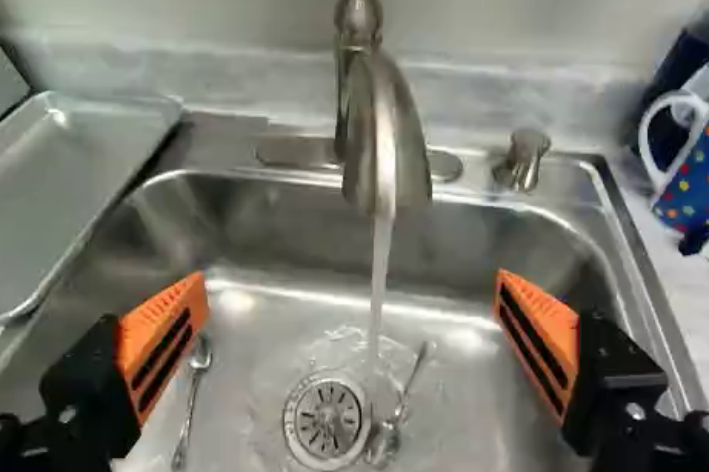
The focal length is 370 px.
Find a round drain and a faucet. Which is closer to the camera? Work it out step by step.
Round drain: at (325, 412), depth ~ 47.7 cm
Faucet: at (380, 146), depth ~ 19.8 cm
Compare the depths: 19.8 < 47.7
Closer: faucet
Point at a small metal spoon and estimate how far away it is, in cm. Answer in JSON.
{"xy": [199, 362], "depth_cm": 50.5}
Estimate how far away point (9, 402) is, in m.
0.314
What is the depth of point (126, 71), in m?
0.517
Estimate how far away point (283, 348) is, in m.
0.521
